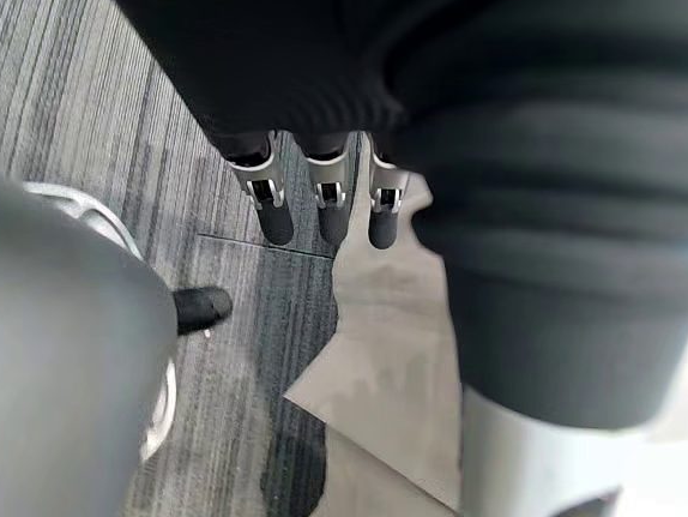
estimated depth of pixel column 80, row 98 (centimeters): 48.7
farther target (pixel column 112, row 73, pixel column 481, row 406): pixel column 112, row 73
which farther pixel column 682, row 144 or pixel column 254, row 166: pixel column 254, row 166
pixel column 167, row 179 depth from viewpoint (centimeters): 50.6
pixel column 275, row 444 depth (centimeters): 50.6
